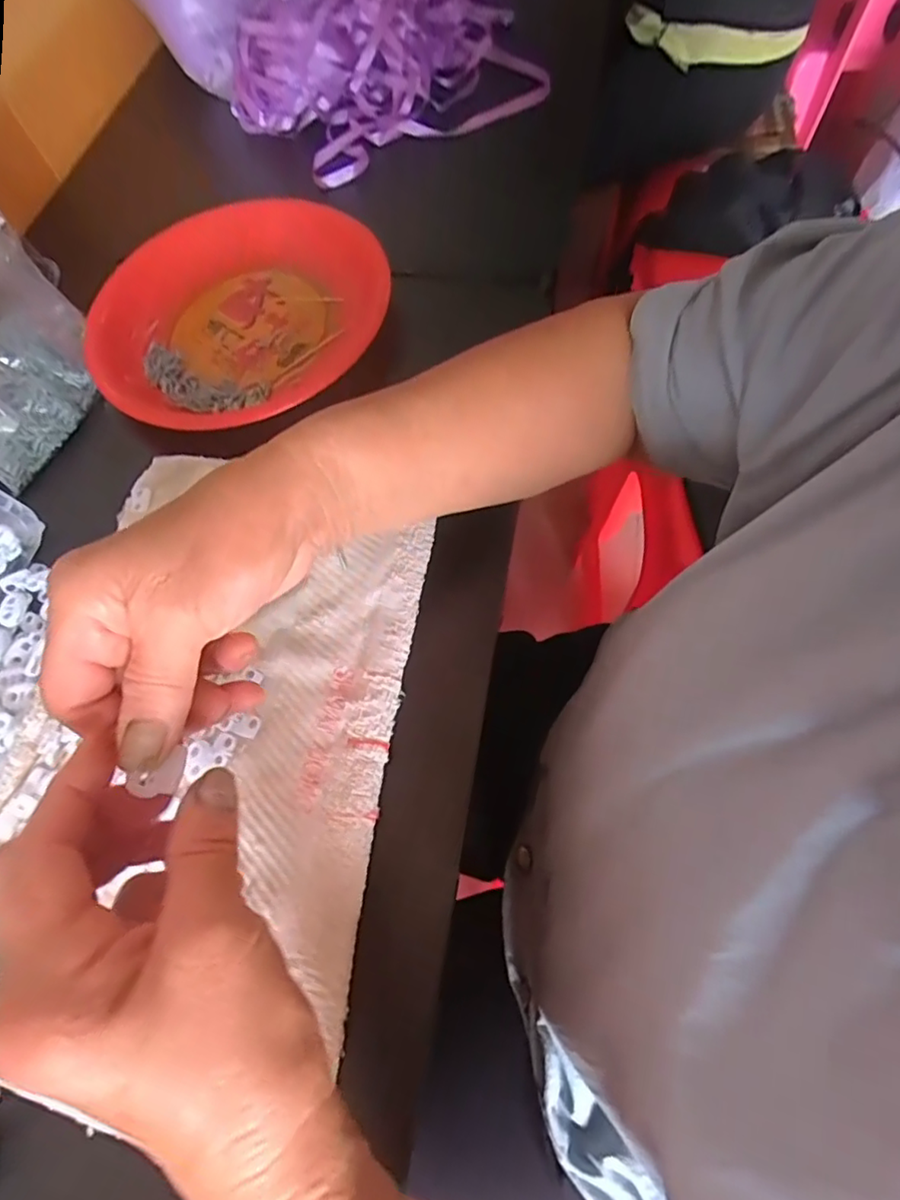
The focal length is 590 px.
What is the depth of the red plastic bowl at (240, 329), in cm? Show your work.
Endpoints: (86, 315), (385, 315)
Actual size ≈ 23.1 cm
Size in the image = 385 - 86 = 299 px
Depth = focal length * actual size / size in the image = 590 * 23.1 / 299 = 45.6 cm
